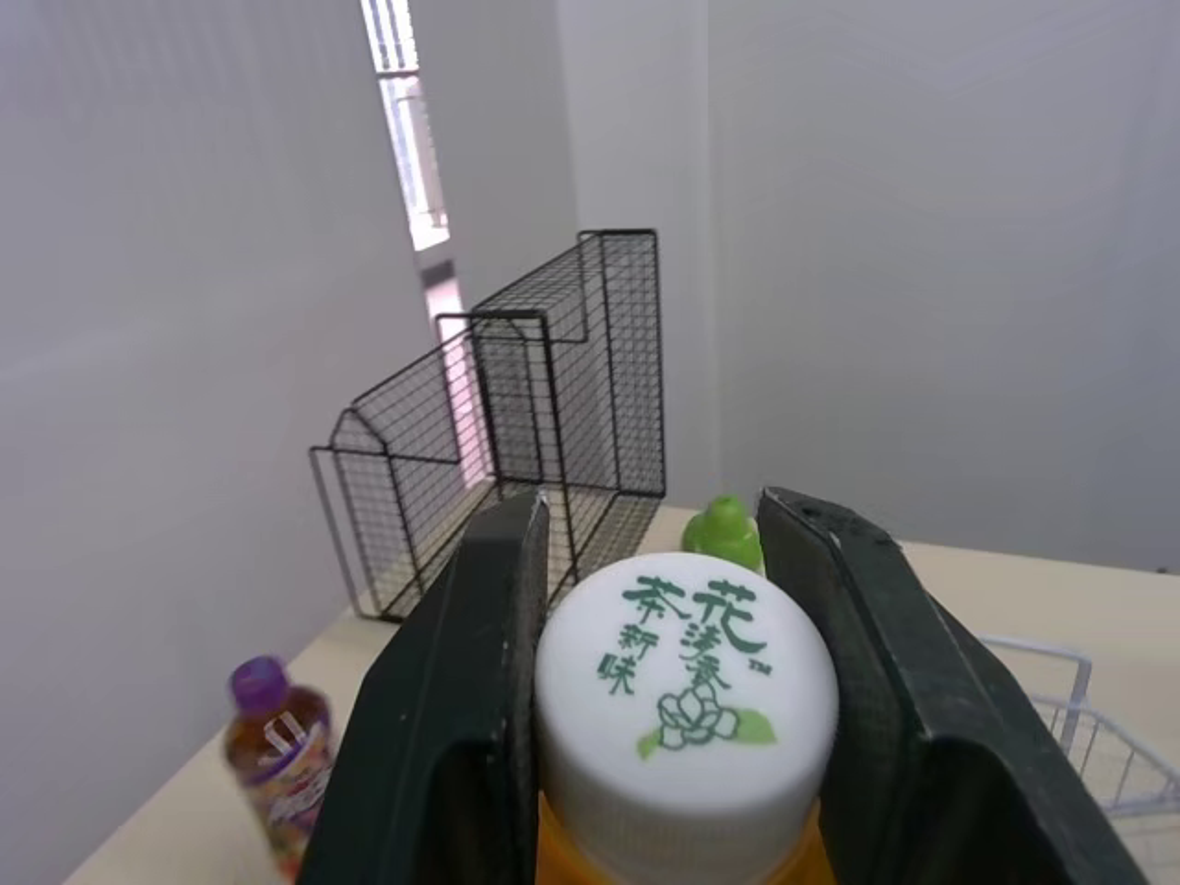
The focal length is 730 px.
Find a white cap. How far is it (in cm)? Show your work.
Position in the image: (686, 681)
Opposite edges: (539, 719), (836, 719)
Size in pixels = 836 - 539 = 297 px
Actual size ~ 2.8 cm
Distance from the camera = focal length * actual size / size in pixels = 730 * 2.8 / 297 = 6.9 cm
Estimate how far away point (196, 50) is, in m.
0.57
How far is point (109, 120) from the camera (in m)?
0.52
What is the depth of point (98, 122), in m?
0.52
